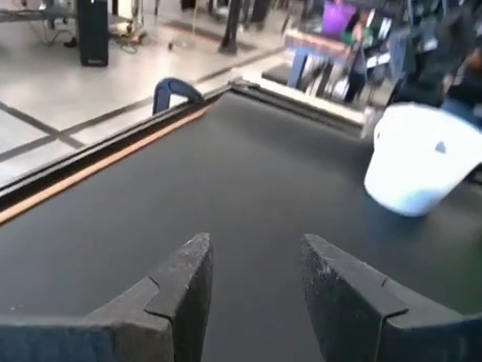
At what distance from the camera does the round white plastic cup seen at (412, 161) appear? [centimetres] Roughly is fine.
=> 46 centimetres.
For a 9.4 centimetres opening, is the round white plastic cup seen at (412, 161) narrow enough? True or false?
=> False.
